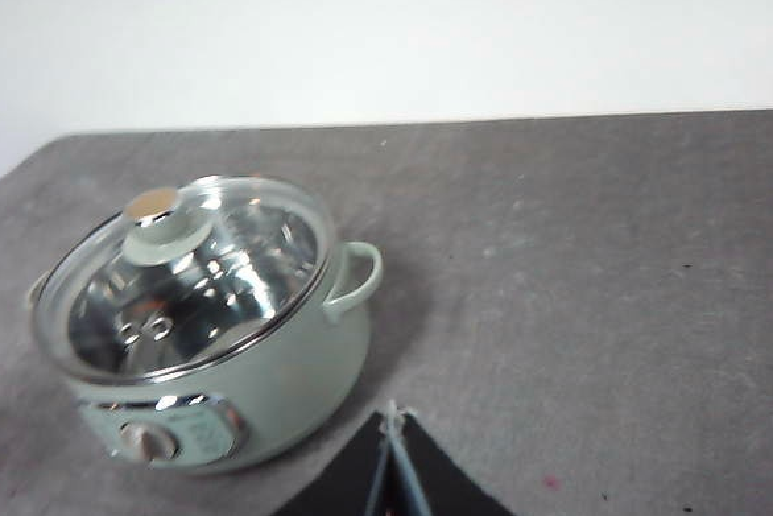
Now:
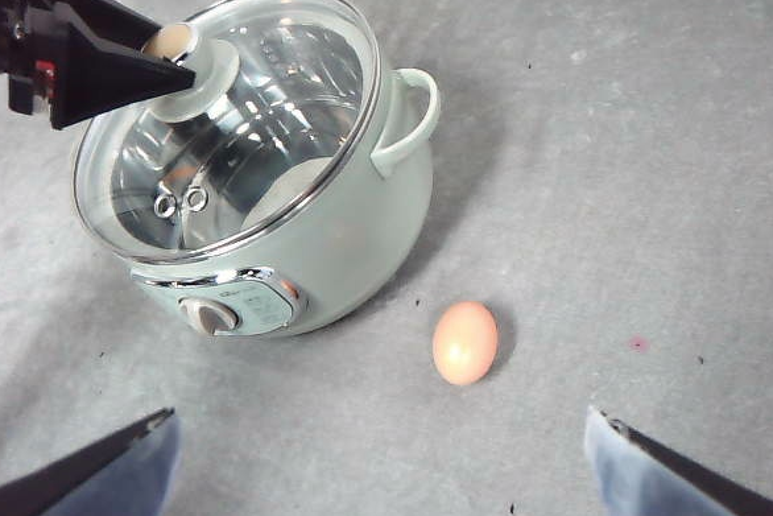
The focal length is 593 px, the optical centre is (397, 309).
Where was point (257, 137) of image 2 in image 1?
[213, 293]
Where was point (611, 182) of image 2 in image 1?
[520, 347]
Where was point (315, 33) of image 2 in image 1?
[280, 214]
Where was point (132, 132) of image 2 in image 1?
[102, 270]
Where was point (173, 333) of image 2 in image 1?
[96, 471]
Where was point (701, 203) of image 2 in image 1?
[593, 367]
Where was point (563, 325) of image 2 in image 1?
[485, 466]
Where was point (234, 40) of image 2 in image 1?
[210, 210]
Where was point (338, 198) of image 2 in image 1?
[291, 336]
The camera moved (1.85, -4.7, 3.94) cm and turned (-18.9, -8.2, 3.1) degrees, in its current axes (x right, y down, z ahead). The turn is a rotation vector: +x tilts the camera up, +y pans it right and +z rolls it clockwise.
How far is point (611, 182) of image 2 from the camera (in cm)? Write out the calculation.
In image 1: (520, 347)
Lens distortion: small
Corrected for the turn = (520, 347) rotated by (18.9, 8.2, -3.1) degrees = (616, 135)
Shift in y = 135 - 182 = -47 px
Pixels from centre = 135 - 309 = -174 px
Depth = (focal length · move down - pixels from centre · move ahead) / shift = (593 · (-4.7) - (-174) · 3.94) / (-47) = (-2787.1 - (-685.56)) / (-47) = -2101.54 / (-47) = 44.7 cm
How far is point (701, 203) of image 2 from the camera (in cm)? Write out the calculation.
In image 1: (593, 367)
Lens distortion: small
Corrected for the turn = (593, 367) rotated by (18.9, 8.2, -3.1) degrees = (698, 151)
Shift in y = 151 - 203 = -52 px
Pixels from centre = 151 - 309 = -158 px
Depth = (focal length · move down - pixels from centre · move ahead) / shift = (593 · (-4.7) - (-158) · 3.94) / (-52) = (-2787.1 - (-622.52)) / (-52) = -2164.58 / (-52) = 41.6 cm
